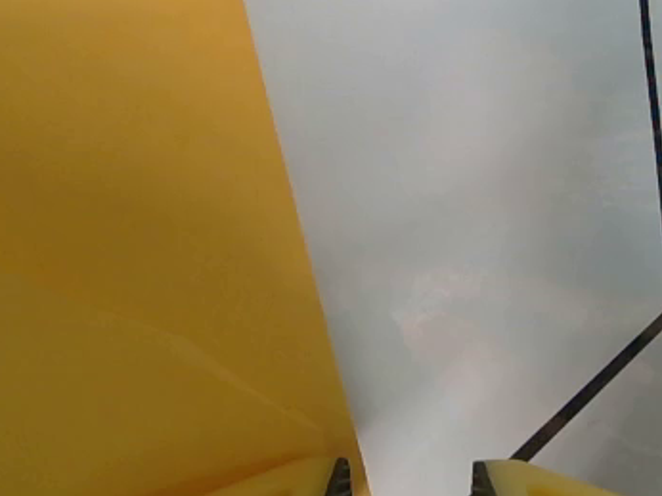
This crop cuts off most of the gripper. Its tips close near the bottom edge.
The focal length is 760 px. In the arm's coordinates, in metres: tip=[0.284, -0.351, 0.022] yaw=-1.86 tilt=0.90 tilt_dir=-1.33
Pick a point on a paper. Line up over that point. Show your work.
Paper: at (22, 135)
Going straight down, the gripper lands at: (346, 468)
Offset right in the picture ~ -0.041 m
Offset up in the picture ~ 0.043 m
Picture right, in the arm's axes = (cos(yaw), sin(yaw)) = (cos(-1.86), sin(-1.86)) = (-0.285, -0.958)
Picture up, in the arm's axes = (-sin(yaw), cos(yaw)) = (0.958, -0.285)
Move = offset right * picture right + offset up * picture up = -0.041 * (-0.285, -0.958) + 0.043 * (0.958, -0.285) = (0.053, 0.027) m
Goal = tip + move = (0.284, -0.351) + (0.053, 0.027) = (0.337, -0.324) m
Length of the move = sqrt(0.053**2 + 0.027**2) = 0.059 m
Lined up to begin with (within 0.02 m)? 0.059 >= 0.02, so no
